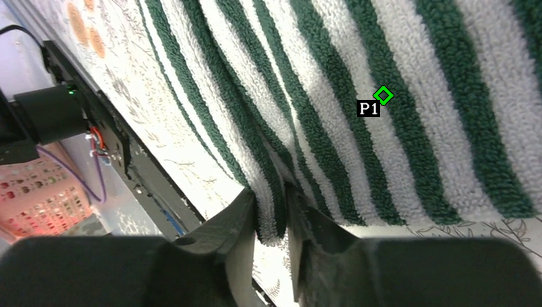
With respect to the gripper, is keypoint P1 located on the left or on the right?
Right, no doubt.

